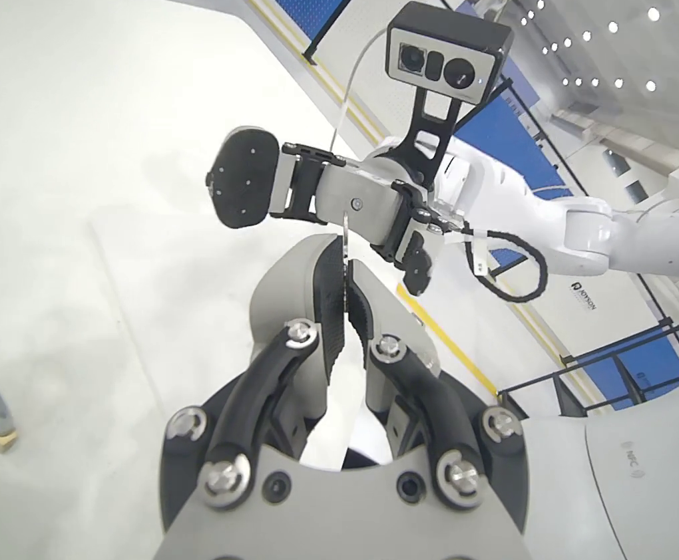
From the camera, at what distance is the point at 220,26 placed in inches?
21.31

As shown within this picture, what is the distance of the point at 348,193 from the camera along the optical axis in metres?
0.21

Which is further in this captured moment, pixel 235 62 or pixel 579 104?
pixel 579 104

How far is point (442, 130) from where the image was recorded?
22.9 centimetres

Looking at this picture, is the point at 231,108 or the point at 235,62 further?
the point at 235,62

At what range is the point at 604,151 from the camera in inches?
205.98

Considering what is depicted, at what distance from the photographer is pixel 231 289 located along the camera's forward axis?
314 mm

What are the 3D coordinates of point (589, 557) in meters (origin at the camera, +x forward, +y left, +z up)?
(0.291, -0.250, -0.279)

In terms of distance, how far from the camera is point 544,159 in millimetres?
2735

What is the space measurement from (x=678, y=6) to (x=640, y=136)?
2.32 meters

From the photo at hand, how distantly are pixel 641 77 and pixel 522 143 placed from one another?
4.65m

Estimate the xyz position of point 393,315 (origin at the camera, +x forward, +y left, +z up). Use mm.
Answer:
(106, -18, -12)

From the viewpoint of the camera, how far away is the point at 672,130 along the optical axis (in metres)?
4.71

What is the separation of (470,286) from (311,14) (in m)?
2.94

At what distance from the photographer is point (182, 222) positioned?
1.018 ft

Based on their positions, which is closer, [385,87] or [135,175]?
[135,175]

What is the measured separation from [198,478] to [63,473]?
0.18m

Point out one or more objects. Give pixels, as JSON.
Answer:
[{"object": "key", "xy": [345, 240]}]
